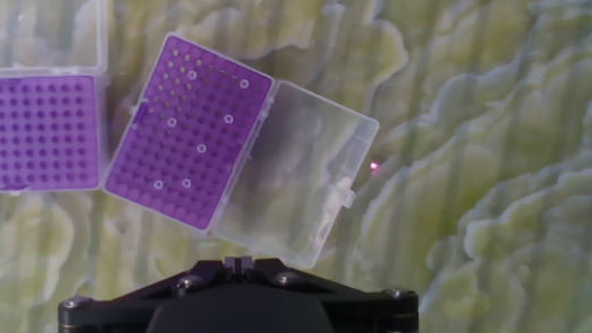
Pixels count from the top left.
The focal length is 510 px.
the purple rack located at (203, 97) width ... 81 mm
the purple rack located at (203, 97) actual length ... 120 mm
